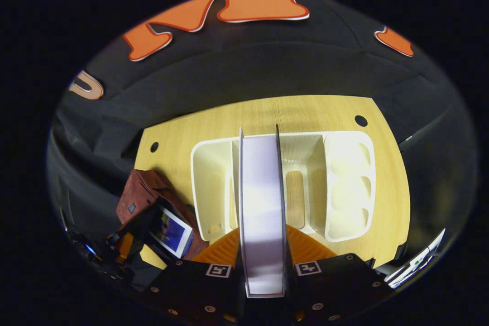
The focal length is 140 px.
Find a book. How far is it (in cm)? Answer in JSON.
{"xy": [262, 213], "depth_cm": 11.8}
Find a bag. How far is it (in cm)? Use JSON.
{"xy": [142, 192], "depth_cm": 37.7}
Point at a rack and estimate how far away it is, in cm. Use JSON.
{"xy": [348, 181], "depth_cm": 22.8}
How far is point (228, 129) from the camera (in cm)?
49.2
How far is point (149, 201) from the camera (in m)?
0.382
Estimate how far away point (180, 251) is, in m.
0.342
